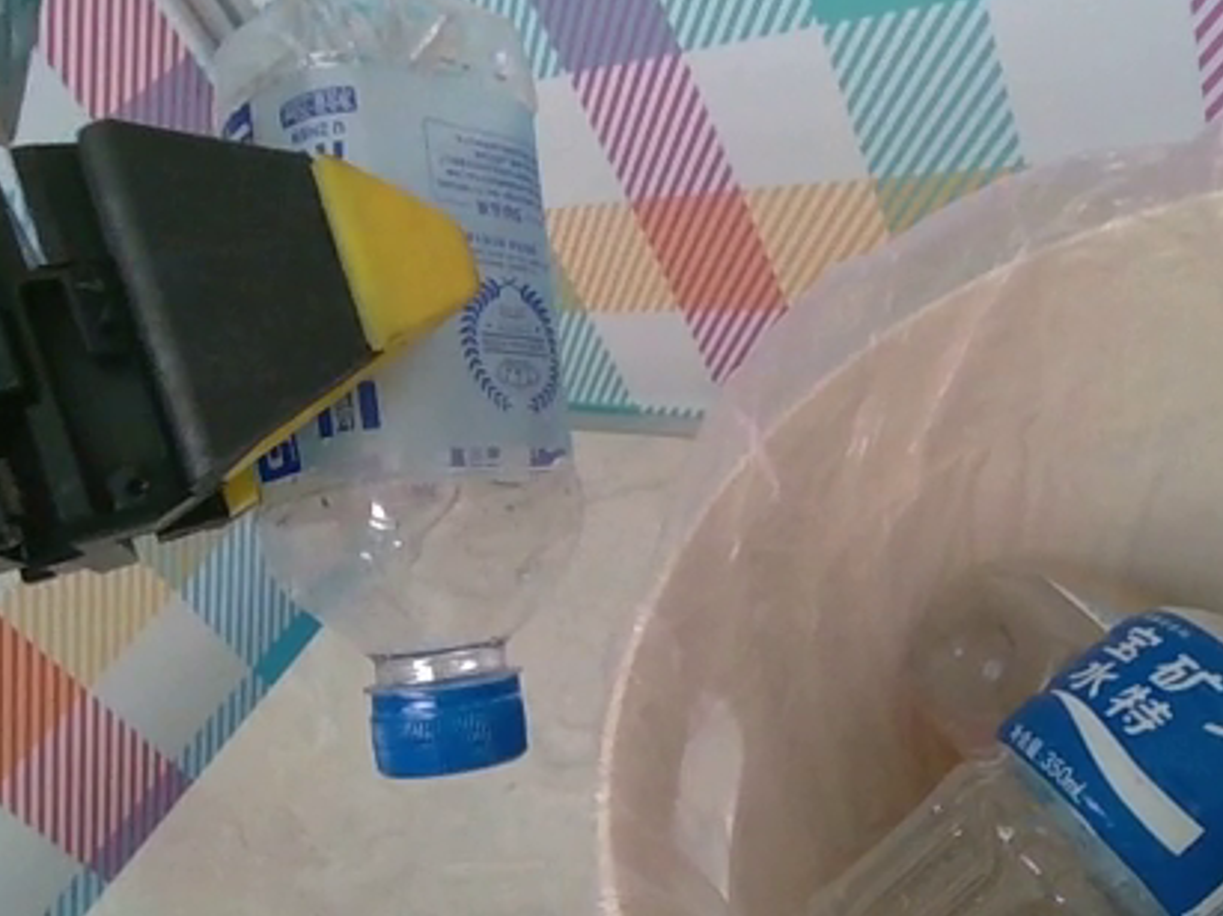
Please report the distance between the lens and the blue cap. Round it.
Around 0.24m
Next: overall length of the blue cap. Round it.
Around 0.03m
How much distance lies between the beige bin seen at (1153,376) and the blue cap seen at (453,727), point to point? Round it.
Around 0.21m
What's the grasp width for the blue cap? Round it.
Around 0.02m
